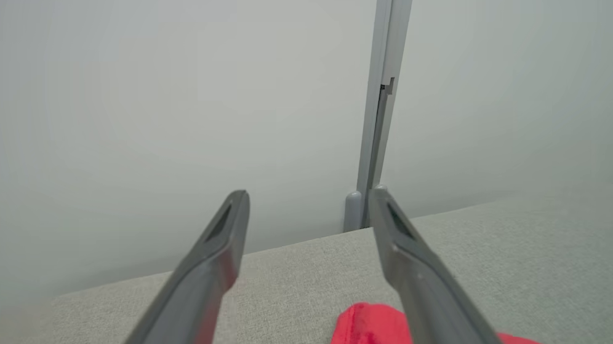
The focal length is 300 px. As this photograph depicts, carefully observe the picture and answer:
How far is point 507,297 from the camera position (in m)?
0.33

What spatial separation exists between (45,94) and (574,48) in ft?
3.33

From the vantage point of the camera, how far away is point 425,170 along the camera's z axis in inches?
29.63

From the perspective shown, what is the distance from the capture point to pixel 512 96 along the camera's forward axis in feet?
2.24

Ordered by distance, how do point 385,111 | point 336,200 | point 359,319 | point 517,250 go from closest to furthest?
point 359,319
point 517,250
point 385,111
point 336,200

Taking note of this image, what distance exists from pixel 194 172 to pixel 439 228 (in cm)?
42.2

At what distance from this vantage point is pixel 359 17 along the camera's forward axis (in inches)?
19.50

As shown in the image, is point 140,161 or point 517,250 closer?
point 517,250

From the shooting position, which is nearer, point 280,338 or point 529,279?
point 280,338

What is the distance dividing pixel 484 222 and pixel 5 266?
32.49 inches

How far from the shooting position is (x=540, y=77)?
0.67 m

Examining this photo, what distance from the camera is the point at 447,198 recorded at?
2.727ft

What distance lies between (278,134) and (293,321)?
34.2 centimetres

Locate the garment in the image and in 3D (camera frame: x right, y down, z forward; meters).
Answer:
[370,343], at (0.053, 0.142, 0.258)

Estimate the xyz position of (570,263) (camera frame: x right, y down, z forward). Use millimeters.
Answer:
(326, 115, 367)

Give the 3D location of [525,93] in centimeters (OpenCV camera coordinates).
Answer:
(51.2, -18.4, 68.6)

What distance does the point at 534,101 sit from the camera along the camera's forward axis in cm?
70.5

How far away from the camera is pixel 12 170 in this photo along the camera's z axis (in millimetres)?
471
